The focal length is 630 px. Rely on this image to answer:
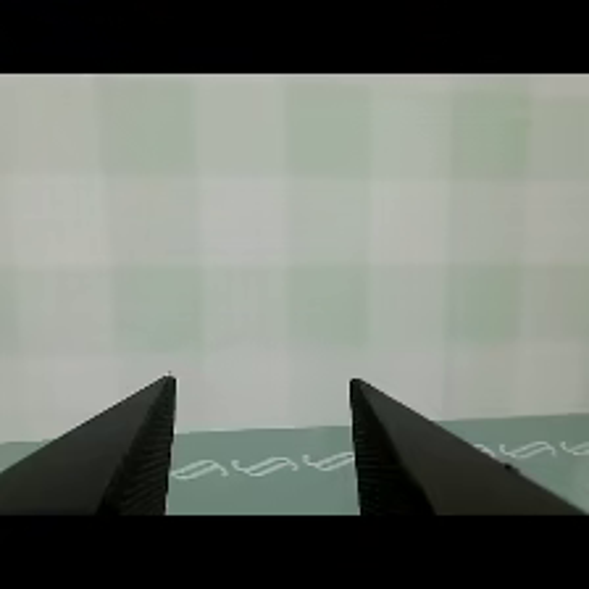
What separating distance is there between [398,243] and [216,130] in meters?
0.098

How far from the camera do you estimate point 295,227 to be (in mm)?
286

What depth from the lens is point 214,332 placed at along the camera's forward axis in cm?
28.8

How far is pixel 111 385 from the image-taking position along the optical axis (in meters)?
0.285

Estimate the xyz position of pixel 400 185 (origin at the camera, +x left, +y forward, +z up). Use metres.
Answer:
(-0.058, 0.291, 0.055)

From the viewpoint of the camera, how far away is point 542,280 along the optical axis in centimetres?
31.1

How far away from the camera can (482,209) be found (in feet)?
0.983

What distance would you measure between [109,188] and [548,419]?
0.245 metres

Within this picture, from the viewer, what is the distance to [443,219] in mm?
297

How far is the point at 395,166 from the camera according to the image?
289 mm

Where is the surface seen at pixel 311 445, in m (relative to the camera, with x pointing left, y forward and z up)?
(-0.018, 0.307, -0.069)

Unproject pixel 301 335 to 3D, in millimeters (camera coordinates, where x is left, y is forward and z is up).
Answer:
(-12, 295, -14)

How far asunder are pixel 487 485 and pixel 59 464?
5.3cm

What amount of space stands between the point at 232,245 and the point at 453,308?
112 mm

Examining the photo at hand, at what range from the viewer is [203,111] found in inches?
10.62

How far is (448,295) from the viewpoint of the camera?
305 mm

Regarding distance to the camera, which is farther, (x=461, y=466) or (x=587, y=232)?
(x=587, y=232)

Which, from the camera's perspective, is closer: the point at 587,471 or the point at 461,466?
the point at 461,466

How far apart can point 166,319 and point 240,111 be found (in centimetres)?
9.7

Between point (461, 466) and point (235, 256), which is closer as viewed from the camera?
point (461, 466)

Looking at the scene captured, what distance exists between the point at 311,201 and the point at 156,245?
0.072m
